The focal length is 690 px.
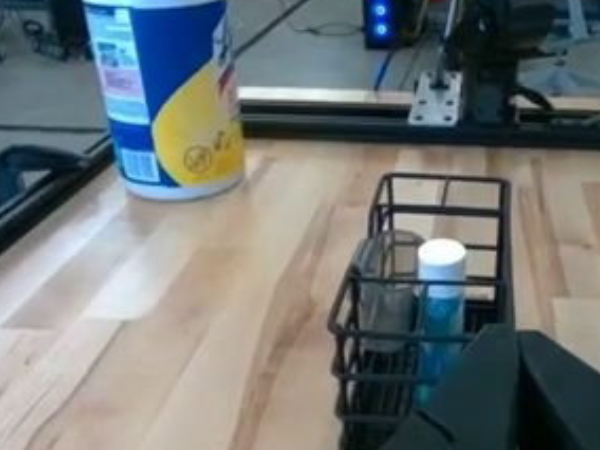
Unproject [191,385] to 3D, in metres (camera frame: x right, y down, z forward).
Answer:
(-0.058, 0.091, 0.407)

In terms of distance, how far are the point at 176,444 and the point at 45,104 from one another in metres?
3.43

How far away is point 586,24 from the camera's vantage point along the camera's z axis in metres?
3.65

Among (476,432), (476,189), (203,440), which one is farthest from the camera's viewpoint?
(476,189)

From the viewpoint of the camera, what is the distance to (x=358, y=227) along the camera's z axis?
561 millimetres

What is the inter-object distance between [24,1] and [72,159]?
388.5 cm

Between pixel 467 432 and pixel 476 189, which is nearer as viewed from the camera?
pixel 467 432

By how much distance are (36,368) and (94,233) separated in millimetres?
165

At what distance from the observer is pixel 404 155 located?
686 mm

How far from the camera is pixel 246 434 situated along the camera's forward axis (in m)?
0.37

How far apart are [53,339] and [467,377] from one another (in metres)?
0.42

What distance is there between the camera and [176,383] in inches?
16.17

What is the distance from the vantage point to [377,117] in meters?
0.74

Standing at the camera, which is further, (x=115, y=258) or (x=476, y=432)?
(x=115, y=258)

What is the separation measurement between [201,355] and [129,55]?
259 millimetres

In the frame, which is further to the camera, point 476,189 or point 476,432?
point 476,189

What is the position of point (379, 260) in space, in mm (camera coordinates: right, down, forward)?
(39, 17, 332)

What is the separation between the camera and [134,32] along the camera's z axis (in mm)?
558

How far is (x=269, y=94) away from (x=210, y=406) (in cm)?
52.1

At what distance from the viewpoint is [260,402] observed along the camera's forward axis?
38.7 cm

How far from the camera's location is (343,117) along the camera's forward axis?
74.5 centimetres

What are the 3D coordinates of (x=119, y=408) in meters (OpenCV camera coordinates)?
(-0.094, 0.099, 0.396)

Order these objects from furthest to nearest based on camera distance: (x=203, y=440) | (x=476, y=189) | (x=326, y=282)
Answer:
(x=476, y=189), (x=326, y=282), (x=203, y=440)
